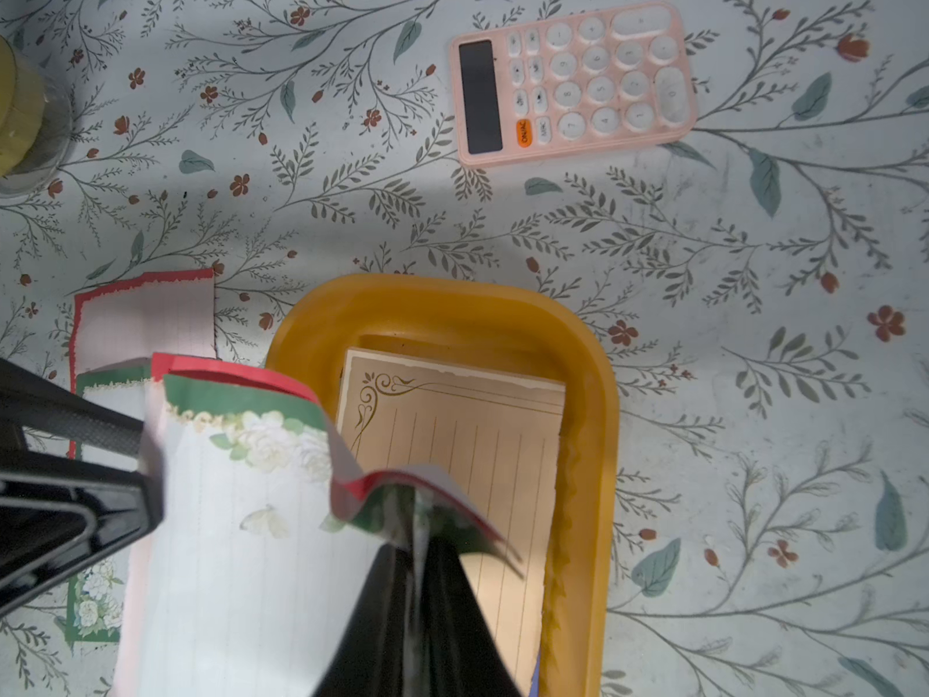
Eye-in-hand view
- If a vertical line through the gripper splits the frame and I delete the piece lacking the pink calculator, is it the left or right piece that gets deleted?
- Left.
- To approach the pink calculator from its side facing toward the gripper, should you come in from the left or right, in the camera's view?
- Left.
